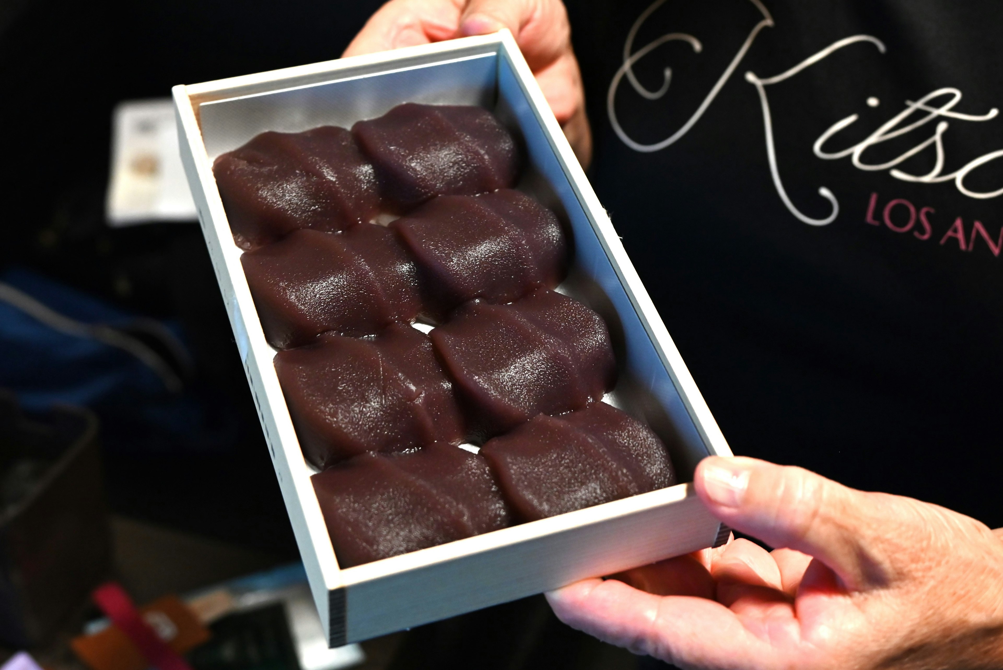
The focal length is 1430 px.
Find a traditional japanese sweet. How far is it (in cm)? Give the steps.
Pixel: (407, 502)
Endpoints: (323, 512), (497, 490)
Size in the image = √((497 − 323)² + (512 − 490)²) = 175 px
Physical size ≈ 5.2 cm
Depth = focal length × physical size / size in the image = 1430 × 5.2 / 175 = 42.5 cm
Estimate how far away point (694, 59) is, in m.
0.58
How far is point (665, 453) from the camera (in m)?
0.44
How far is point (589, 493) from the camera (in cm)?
42.9
